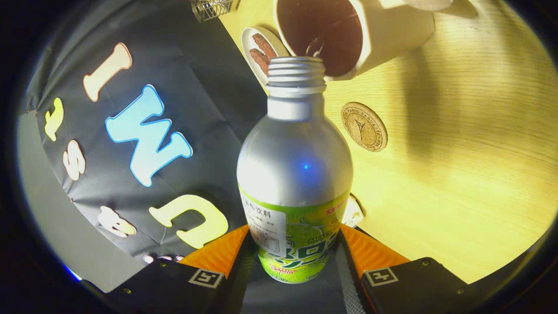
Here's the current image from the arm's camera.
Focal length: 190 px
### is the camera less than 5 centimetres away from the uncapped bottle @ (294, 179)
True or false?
false

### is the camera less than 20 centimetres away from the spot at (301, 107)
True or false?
true

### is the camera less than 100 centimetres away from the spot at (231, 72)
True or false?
true

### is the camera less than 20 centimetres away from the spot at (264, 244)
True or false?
true

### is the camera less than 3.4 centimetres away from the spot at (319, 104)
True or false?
false

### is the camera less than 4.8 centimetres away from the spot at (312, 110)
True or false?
false

